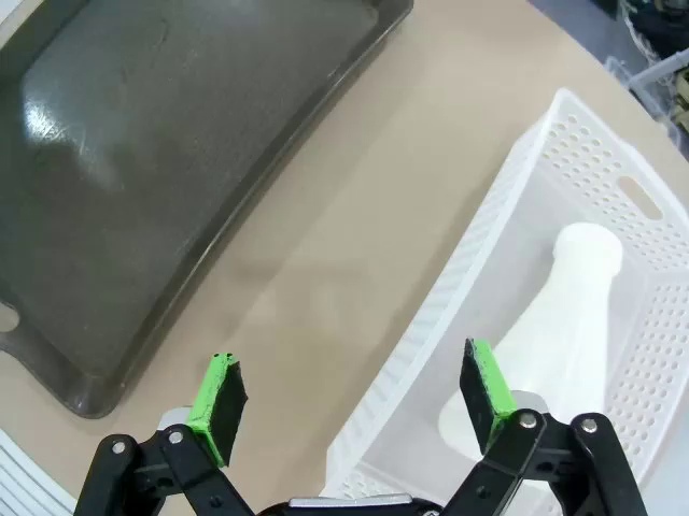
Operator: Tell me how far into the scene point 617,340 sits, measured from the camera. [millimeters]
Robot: around 280 millimeters
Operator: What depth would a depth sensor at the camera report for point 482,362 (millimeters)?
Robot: around 118 millimeters
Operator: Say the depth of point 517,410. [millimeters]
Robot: around 95 millimeters
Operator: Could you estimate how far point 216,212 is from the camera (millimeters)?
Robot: around 239 millimeters
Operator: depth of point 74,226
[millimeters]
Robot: around 225 millimeters
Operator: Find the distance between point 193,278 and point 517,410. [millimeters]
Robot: around 208 millimeters
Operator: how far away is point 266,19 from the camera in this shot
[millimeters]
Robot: around 257 millimeters
